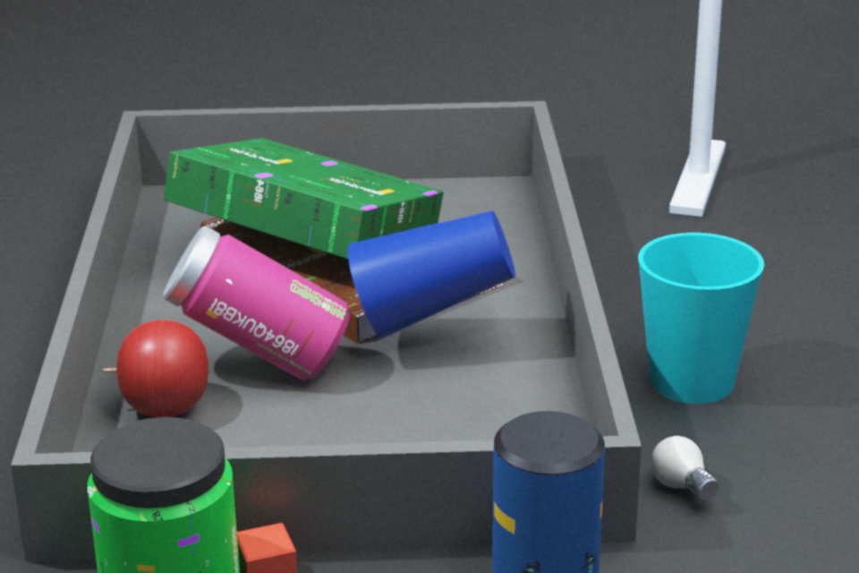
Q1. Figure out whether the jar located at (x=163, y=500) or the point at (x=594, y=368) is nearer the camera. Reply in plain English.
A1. Closer: the jar located at (x=163, y=500)

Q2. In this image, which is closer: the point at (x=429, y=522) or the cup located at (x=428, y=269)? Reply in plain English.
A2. The point at (x=429, y=522), by the look of it.

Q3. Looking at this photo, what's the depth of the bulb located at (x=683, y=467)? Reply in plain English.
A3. 1.145 m from the camera.

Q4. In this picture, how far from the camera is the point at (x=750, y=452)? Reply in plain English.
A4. It's about 1.207 m away.

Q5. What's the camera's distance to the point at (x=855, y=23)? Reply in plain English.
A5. Roughly 2.028 m from the viewpoint.

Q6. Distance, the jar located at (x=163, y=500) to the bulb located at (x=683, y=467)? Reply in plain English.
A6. Just about 0.368 m.

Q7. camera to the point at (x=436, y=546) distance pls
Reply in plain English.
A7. 1.110 m.

